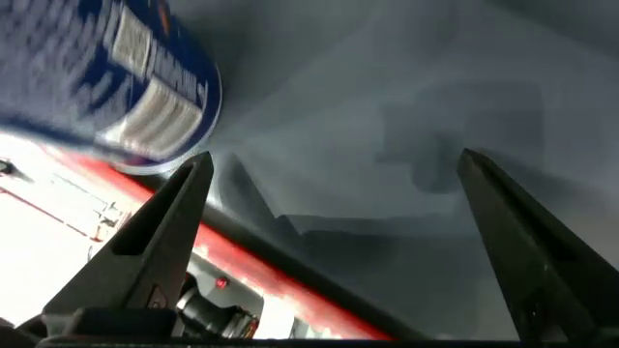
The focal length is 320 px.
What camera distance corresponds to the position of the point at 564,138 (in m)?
0.126

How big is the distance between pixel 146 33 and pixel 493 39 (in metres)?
0.133

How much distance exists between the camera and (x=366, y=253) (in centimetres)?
12.6

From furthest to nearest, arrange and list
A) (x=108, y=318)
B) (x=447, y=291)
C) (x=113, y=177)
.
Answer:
(x=113, y=177), (x=447, y=291), (x=108, y=318)

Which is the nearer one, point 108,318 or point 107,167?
point 108,318

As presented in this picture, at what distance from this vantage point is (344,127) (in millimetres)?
133

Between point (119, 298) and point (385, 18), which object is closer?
point (119, 298)

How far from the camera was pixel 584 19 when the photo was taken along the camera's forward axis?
0.131m

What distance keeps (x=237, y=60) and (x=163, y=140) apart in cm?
5.0

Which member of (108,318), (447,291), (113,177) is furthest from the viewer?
(113,177)

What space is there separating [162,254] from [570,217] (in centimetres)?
14.4

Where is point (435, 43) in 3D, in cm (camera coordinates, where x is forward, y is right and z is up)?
(13.5, 5.5, 5.6)

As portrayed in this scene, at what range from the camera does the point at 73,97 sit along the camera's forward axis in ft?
0.251

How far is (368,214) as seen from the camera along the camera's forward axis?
0.127 meters

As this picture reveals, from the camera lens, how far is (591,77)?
128 mm

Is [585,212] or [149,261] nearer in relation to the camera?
[149,261]

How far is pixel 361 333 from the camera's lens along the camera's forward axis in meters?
0.124

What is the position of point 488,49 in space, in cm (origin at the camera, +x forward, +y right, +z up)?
(13.3, 7.7, 5.2)

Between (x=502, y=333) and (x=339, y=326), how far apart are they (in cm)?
6.2

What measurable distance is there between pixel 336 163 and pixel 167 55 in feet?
0.235

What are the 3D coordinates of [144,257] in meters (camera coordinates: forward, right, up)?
(0.076, -0.039, -0.020)

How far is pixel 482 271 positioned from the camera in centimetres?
12.1

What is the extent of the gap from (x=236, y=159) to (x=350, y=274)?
6.6cm
